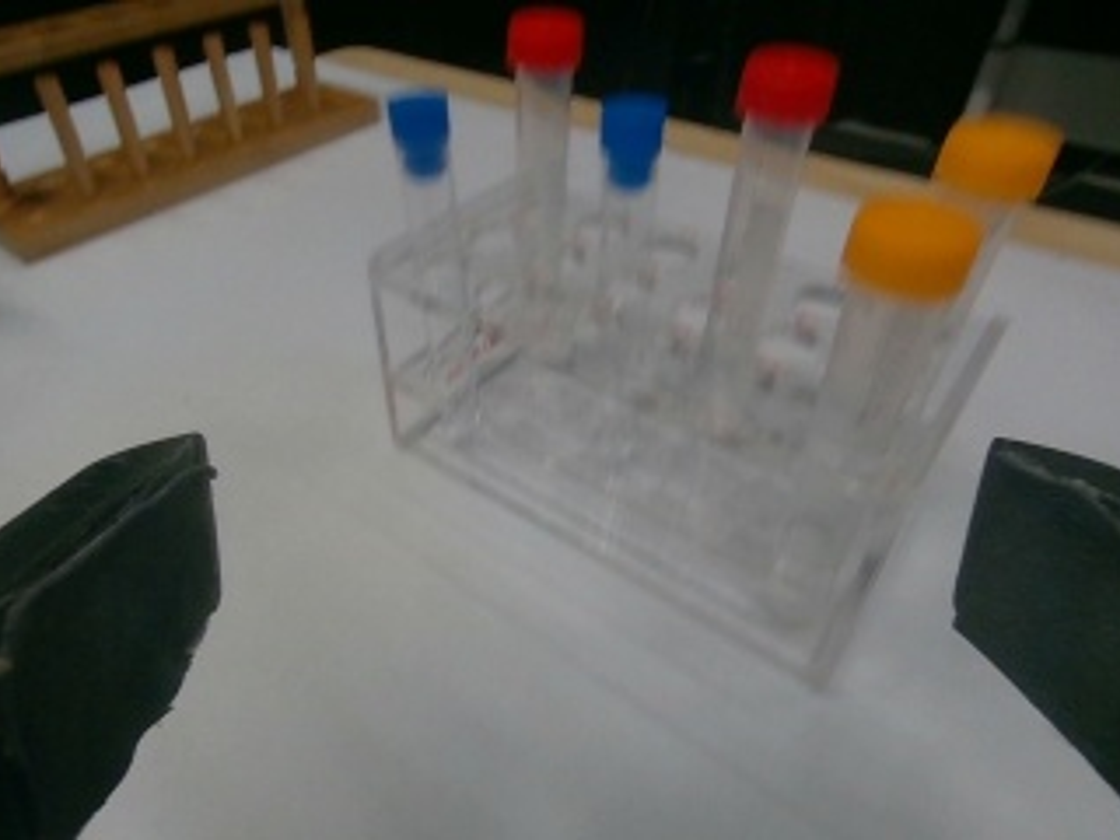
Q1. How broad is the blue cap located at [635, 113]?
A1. 1.4 centimeters

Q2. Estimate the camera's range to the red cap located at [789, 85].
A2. 17.2 centimeters

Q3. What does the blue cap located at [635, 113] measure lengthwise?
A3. 2.2 centimeters

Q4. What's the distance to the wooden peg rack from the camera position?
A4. 38.4 centimeters

